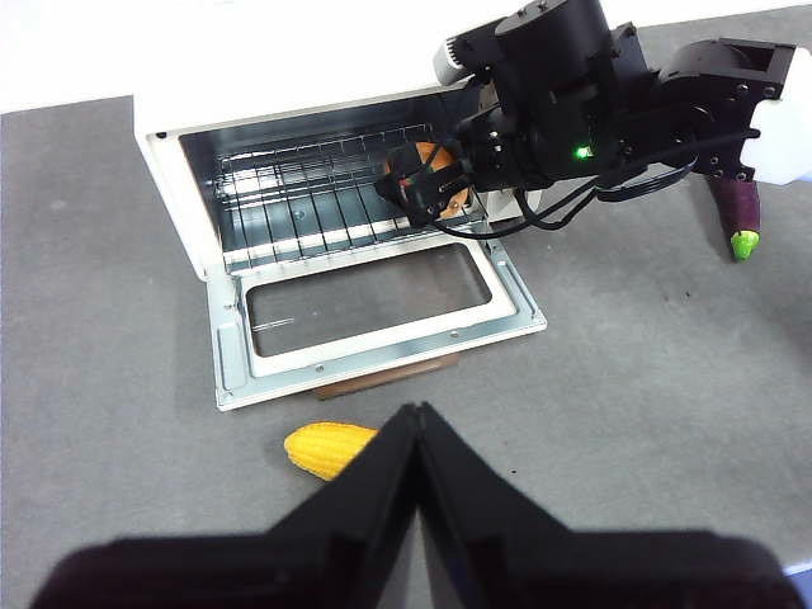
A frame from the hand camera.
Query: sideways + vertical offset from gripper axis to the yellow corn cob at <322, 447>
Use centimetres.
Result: 7.3 left / 19.0 down
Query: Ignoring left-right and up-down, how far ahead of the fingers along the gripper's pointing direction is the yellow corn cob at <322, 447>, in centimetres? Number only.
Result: 27.7
